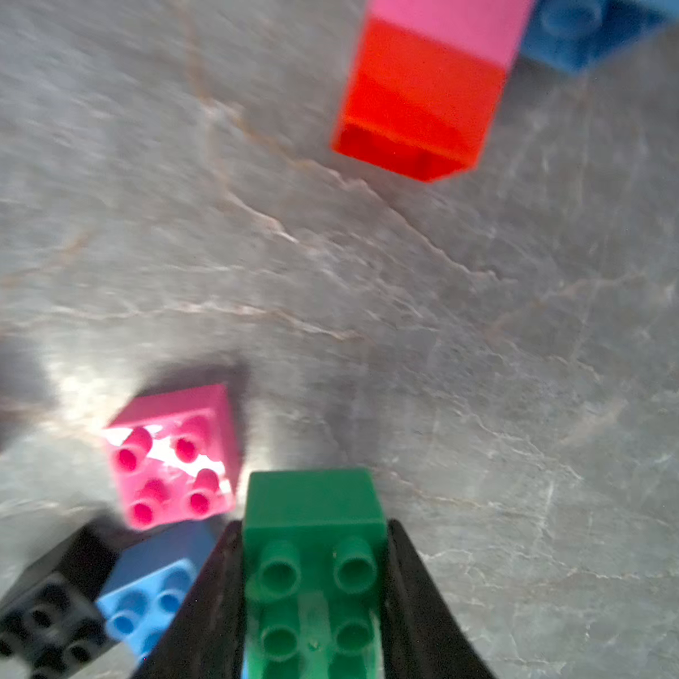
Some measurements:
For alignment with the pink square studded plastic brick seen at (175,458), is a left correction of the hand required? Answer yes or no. Yes.
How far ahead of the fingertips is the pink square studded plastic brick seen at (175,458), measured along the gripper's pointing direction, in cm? Approximately 1.7 centimeters.
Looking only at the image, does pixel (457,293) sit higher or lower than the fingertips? Pixel (457,293) is higher in the image.
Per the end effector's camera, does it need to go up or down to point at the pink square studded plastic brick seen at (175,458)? It's up.
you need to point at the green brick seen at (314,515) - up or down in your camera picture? Head up to aim at the green brick seen at (314,515).
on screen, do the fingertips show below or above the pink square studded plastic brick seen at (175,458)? In the image, the fingertips are below the pink square studded plastic brick seen at (175,458).
